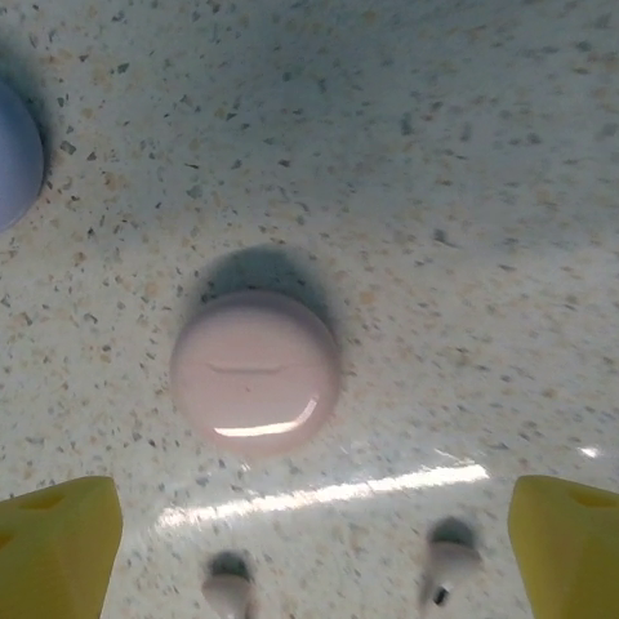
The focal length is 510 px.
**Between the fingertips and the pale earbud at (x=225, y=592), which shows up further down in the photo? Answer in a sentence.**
The pale earbud at (x=225, y=592) is further down in the photo.

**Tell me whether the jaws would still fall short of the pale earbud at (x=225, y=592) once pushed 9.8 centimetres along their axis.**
Nope.

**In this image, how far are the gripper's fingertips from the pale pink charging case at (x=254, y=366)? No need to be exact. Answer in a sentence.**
Distance from the claw tips to the pale pink charging case at (x=254, y=366) is estimated at 5 centimetres.

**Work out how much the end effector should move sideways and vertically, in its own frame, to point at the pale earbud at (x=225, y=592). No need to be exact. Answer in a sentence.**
The alignment correction needed for the pale earbud at (x=225, y=592) in the tool frame is 3 centimetres to the left and 9 centimetres down.

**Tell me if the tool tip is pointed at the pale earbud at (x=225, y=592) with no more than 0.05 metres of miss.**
Nope.

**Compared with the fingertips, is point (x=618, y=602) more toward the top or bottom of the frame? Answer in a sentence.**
Point (x=618, y=602) is closer to the bottom edge than the fingertips.

